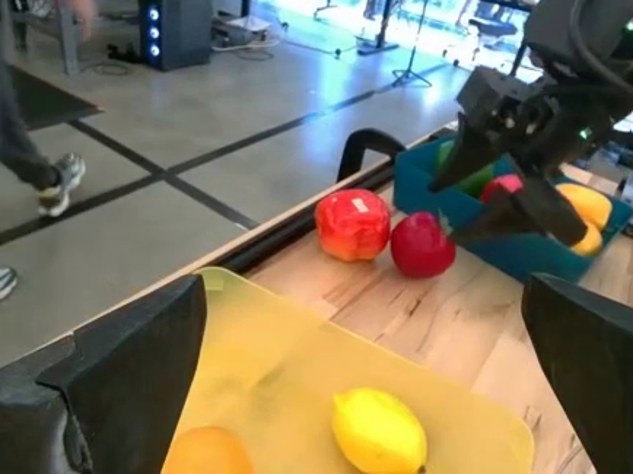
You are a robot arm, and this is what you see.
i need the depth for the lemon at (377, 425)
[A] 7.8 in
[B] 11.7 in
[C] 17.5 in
B
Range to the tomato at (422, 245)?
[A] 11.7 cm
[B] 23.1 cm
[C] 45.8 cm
C
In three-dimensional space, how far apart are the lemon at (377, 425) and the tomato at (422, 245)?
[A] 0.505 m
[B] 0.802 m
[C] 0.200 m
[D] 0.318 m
C
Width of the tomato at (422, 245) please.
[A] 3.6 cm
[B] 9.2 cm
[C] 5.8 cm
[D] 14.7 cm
C
